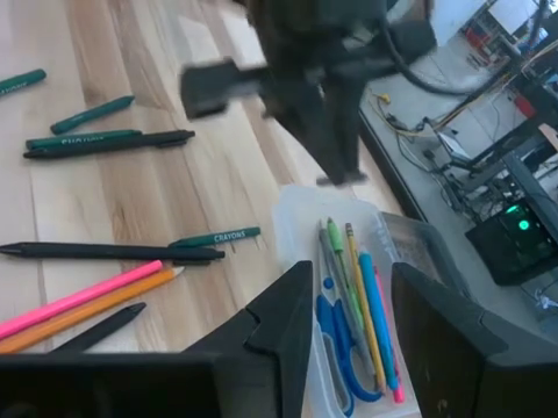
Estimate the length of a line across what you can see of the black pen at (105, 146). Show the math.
Real size ≈ 13.8 cm
Edge pixels: (23, 156), (193, 136)
Apparent size = √((193 - 23)² + (156 - 136)²) = 171 px
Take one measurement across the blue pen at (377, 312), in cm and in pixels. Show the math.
Real size ≈ 13.3 cm
Edge pixels: (363, 252), (395, 389)
Apparent size = √((395 - 363)² + (389 - 252)²) = 141 px
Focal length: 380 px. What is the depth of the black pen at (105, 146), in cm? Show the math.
Distance from the camera = focal length · real size / apparent size = 380 · 13.8 / 171 = 30.7 cm
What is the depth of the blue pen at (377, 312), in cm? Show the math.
Distance from the camera = focal length · real size / apparent size = 380 · 13.3 / 141 = 35.8 cm
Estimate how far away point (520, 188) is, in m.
2.86
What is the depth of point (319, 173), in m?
0.47
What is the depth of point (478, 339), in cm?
6.3
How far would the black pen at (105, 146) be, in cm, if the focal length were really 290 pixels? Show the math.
Distance from the camera = focal length · real size / apparent size = 290 · 13.8 / 171 = 23.4 cm
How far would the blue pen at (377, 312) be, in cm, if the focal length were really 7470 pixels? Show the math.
Distance from the camera = focal length · real size / apparent size = 7470 · 13.3 / 141 = 704.6 cm
